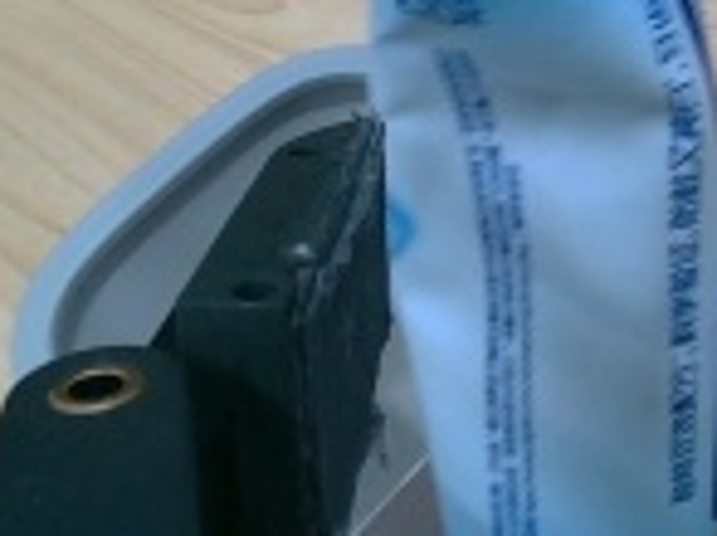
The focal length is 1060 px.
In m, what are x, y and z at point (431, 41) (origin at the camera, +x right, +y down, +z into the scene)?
(0.008, -0.025, 0.113)

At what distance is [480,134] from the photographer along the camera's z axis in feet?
0.40

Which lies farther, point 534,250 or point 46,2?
point 46,2

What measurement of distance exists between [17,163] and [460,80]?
0.23 meters

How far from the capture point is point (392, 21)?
0.11 meters

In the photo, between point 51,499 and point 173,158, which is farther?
point 173,158

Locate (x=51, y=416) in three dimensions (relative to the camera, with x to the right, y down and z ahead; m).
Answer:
(-0.019, 0.009, 0.071)

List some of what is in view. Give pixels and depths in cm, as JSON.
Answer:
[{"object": "blue-and-white toothpaste tube", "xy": [568, 148], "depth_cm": 11.8}]

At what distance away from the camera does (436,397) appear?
5.78 inches

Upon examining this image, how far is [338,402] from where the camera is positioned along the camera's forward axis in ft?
0.28

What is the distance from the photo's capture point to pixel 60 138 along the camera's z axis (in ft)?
1.07

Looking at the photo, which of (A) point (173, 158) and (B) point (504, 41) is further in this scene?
(A) point (173, 158)

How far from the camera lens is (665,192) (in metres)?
0.12

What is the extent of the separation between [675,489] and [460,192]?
0.05 m

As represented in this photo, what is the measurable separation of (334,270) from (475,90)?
1.68 inches

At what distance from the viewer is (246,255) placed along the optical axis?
0.08 m

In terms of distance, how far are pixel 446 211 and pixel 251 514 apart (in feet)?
0.20

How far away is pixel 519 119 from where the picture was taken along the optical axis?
0.391 feet
